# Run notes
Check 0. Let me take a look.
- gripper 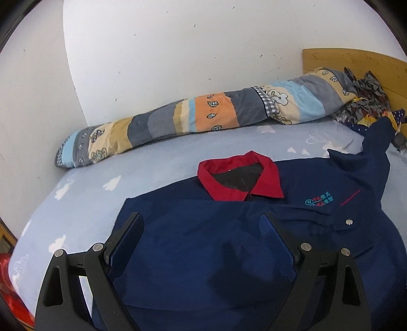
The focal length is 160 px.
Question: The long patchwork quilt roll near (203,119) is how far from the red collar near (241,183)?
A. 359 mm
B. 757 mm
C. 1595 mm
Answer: A. 359 mm

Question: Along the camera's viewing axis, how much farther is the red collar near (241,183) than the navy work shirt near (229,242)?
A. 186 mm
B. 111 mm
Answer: B. 111 mm

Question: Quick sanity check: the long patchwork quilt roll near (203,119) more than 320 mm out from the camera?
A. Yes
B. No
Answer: A. Yes

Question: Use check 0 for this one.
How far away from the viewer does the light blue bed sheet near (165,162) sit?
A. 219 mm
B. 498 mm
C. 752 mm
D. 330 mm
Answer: B. 498 mm

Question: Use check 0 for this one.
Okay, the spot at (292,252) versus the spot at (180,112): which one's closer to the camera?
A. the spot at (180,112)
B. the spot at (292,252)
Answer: B. the spot at (292,252)

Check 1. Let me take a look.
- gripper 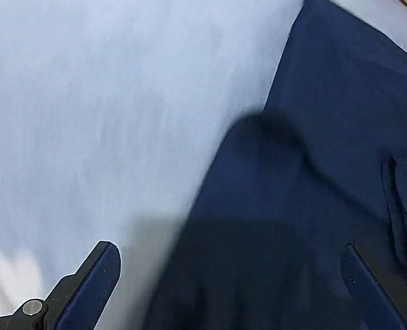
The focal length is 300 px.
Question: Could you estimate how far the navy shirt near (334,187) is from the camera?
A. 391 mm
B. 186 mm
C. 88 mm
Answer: B. 186 mm

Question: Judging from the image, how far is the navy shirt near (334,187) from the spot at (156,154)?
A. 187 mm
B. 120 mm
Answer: B. 120 mm

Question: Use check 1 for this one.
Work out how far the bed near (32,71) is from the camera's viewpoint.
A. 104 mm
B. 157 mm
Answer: B. 157 mm

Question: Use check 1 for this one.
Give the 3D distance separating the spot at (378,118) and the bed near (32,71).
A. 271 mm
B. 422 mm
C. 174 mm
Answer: A. 271 mm

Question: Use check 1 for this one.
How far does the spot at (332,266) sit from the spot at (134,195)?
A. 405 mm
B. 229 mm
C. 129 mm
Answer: C. 129 mm

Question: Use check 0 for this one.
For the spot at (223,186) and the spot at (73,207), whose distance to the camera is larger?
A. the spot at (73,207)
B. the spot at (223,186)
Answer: A. the spot at (73,207)

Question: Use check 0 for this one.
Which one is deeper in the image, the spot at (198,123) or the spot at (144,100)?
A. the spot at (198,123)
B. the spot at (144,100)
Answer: B. the spot at (144,100)

